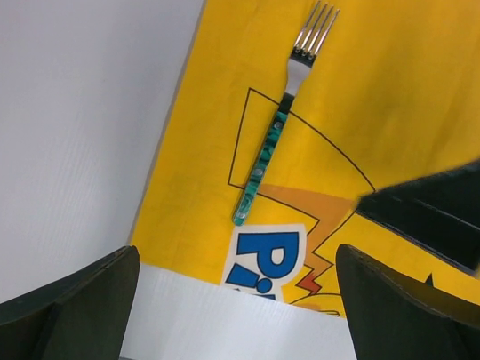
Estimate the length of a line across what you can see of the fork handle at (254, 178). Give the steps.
Physical span ≈ 11.5 cm
Edge pixels: (236, 225), (282, 112)
Span in pixels = √((282 − 236)² + (225 − 112)²) = 122 px
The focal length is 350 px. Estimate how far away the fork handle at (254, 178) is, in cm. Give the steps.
Depth = focal length × physical span / span in pixels = 350 × 11.5 / 122 = 33.0 cm
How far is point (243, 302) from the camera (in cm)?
37.0
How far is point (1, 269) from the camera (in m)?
0.326
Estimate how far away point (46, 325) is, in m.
0.079
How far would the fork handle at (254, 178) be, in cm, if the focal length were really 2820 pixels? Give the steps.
Depth = focal length × physical span / span in pixels = 2820 × 11.5 / 122 = 265.8 cm
